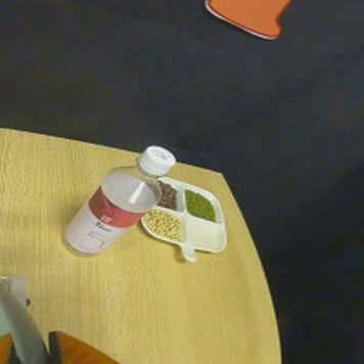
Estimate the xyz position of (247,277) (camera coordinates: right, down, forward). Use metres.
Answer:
(0.127, 0.179, 0.566)

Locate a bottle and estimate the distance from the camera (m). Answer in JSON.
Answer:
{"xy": [114, 203], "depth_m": 0.329}

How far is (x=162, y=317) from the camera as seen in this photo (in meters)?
0.416

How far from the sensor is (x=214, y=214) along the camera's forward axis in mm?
597

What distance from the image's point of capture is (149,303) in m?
0.416

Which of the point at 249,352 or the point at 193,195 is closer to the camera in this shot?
the point at 249,352

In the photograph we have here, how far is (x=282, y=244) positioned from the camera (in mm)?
968

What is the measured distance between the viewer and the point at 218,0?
44.0 cm

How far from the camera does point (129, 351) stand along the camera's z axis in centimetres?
35.7

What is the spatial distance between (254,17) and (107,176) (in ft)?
1.289

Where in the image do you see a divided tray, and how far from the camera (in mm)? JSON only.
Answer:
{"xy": [195, 219], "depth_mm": 556}

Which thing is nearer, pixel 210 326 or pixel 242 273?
pixel 210 326

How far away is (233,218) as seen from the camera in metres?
0.648

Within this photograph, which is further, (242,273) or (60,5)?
(242,273)

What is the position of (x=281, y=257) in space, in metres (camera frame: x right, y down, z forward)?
(0.311, 0.231, 0.943)

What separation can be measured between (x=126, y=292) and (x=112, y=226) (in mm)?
121

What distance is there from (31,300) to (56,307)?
0.032 metres

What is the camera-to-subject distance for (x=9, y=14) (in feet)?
1.199

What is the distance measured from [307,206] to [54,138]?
70.2 cm
